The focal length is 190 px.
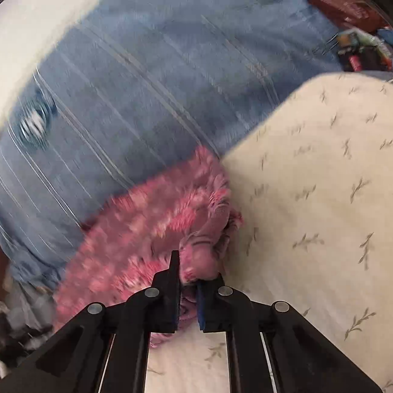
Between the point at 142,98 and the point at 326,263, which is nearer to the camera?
the point at 326,263

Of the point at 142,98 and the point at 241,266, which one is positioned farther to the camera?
the point at 142,98

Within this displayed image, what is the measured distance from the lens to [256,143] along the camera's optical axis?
0.23m

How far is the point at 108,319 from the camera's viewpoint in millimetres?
61

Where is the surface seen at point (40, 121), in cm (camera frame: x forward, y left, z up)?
(25.6, 31.2, 16.0)

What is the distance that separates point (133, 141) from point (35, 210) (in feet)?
1.00

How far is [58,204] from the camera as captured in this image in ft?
1.05

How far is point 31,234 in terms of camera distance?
1.116 ft

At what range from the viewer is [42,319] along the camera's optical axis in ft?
0.91

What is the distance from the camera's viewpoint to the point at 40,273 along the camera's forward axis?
0.37m

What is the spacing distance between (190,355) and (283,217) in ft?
0.47

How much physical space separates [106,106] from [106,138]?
56 millimetres

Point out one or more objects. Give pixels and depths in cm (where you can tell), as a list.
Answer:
- pink floral garment (151, 230)
- cream sheet (332, 196): 13.2 cm

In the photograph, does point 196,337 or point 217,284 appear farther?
point 196,337

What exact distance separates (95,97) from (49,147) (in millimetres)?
141

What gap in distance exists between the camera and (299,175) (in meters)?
0.17

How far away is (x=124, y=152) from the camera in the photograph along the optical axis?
0.970ft

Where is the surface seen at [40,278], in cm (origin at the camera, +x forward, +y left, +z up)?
(36.4, 45.8, -24.0)
